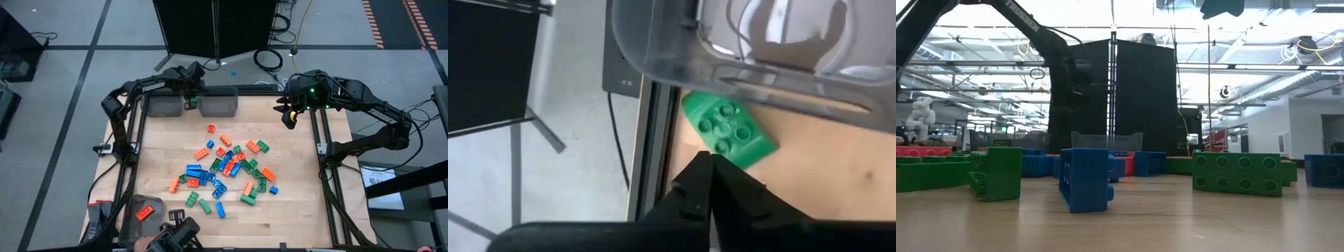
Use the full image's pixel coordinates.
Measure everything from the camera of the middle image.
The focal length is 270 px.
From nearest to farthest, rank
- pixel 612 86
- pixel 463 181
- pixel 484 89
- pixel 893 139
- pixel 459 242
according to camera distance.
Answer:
pixel 893 139 → pixel 612 86 → pixel 484 89 → pixel 463 181 → pixel 459 242

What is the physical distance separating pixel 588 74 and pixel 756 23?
114.8cm

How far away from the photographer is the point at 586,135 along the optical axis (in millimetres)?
1298

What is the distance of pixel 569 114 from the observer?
4.284ft

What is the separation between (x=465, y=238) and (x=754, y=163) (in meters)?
2.324

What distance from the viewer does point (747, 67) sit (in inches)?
6.20

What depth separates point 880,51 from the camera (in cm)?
13.5

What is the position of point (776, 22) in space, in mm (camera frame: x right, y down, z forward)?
(60, -60, 151)

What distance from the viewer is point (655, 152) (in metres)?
0.181

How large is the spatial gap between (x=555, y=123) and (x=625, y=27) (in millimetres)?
1364

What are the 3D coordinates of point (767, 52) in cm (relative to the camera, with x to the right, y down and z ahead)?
(5.7, -4.3, 15.6)

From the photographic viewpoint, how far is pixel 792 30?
14.8 cm

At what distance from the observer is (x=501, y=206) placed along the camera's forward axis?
166.3cm

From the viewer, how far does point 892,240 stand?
0.112 ft

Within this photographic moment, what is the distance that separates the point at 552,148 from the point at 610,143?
1.142 feet

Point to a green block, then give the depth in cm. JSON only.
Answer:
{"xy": [730, 128], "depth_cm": 15.4}

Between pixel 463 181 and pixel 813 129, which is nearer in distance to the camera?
pixel 813 129

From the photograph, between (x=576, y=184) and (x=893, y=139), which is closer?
(x=893, y=139)
